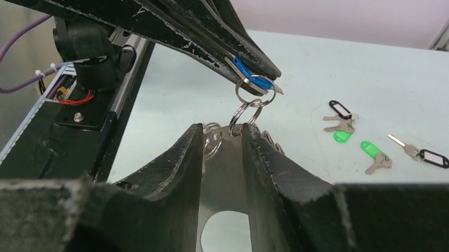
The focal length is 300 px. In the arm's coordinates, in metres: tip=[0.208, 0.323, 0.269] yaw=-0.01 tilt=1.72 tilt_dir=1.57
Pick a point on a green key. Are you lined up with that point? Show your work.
Green key: pixel (371, 150)
Spot straight below the gripper: below the picture
Gap right in the picture ~ 0.267 m
Gap up in the picture ~ 0.195 m
Picture right, in the arm's axes = (cos(yaw), sin(yaw)) = (cos(-0.01), sin(-0.01)) = (1.000, -0.010)
Picture up, in the arm's axes = (-sin(yaw), cos(yaw)) = (0.010, 1.000)
Move = gap right * picture right + gap up * picture up = 0.267 * (1.000, -0.010) + 0.195 * (0.010, 1.000) = (0.269, 0.192) m
Goal = tip + move = (0.208, 0.323) + (0.269, 0.192) = (0.477, 0.515) m
Distance to move = sqrt(0.269**2 + 0.192**2) = 0.330 m
Lined up (within 0.02 m)? 0.330 >= 0.02, so no
